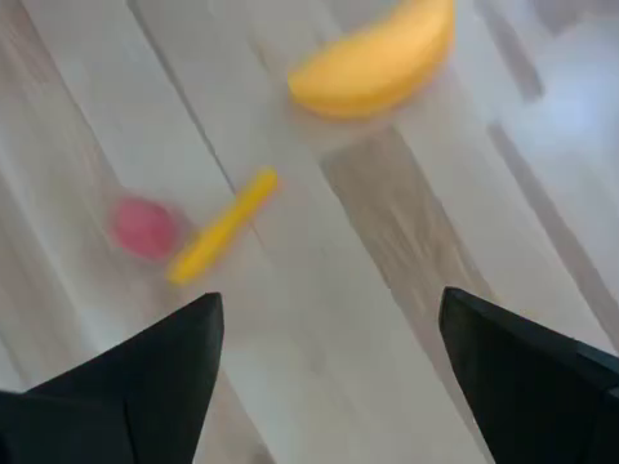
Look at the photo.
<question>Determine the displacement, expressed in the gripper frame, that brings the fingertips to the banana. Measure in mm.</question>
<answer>right: 24 millimetres, up: 62 millimetres, forward: 102 millimetres</answer>
